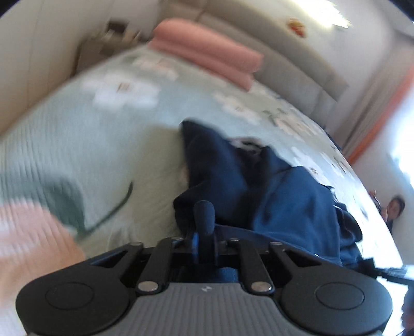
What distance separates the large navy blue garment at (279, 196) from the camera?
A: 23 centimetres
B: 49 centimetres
A
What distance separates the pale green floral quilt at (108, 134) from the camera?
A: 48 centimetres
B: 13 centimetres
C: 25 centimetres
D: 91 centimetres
C
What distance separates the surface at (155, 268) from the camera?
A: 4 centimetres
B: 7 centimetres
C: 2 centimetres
B
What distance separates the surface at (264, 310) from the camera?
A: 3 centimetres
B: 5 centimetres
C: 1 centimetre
B
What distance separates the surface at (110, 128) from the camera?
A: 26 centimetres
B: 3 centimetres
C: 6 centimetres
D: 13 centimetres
A
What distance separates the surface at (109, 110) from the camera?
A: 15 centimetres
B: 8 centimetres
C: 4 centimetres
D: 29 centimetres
D
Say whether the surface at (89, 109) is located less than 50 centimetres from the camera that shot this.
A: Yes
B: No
A
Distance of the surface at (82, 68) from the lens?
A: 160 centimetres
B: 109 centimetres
B
